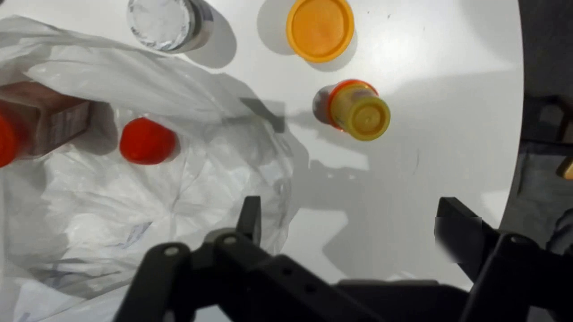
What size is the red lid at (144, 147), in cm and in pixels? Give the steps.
Real size ≈ 3.9 cm
Edges: (137, 163), (156, 123)
Size in pixels = √((156 - 137)² + (163 - 123)²) = 44 px
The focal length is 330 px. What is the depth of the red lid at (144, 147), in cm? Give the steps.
Depth = focal length · real size / size in pixels = 330 · 3.9 / 44 = 29.2 cm
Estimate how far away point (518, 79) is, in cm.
32.6
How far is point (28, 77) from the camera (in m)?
0.259
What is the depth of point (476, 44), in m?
0.311
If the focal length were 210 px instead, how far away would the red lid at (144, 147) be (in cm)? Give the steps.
Depth = focal length · real size / size in pixels = 210 · 3.9 / 44 = 18.6 cm
